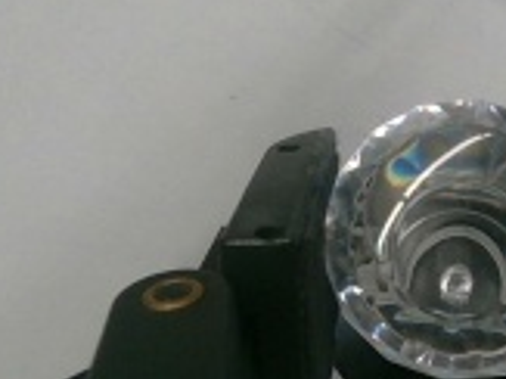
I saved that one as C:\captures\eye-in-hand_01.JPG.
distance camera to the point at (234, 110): 16.9 cm
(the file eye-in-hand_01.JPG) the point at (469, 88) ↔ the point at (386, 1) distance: 3.1 cm
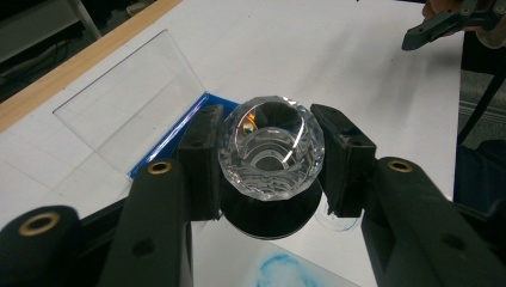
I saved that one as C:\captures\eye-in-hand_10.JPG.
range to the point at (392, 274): 6.5 cm
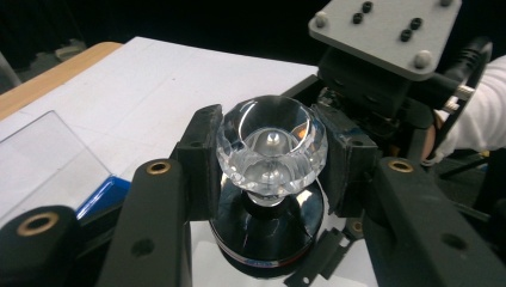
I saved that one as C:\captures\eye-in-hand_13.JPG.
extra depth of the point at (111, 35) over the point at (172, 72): 66.8 cm
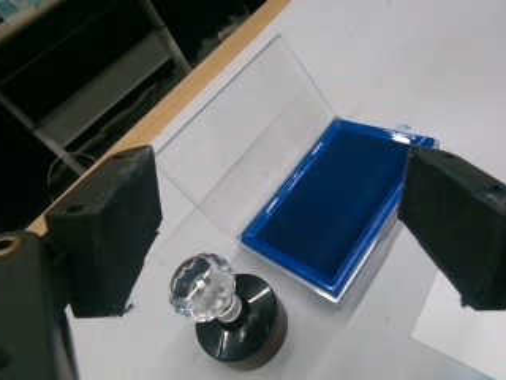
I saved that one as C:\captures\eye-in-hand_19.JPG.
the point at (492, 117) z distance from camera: 24.9 cm
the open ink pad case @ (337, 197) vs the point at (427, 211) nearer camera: The point at (427, 211)
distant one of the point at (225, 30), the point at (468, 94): The point at (225, 30)
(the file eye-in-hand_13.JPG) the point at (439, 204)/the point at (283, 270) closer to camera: The point at (439, 204)
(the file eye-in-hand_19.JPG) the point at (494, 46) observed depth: 29.5 cm
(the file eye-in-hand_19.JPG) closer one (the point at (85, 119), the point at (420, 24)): The point at (420, 24)
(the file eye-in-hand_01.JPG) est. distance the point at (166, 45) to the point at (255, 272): 11.0 cm
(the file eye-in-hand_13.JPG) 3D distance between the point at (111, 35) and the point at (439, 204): 135.3 cm
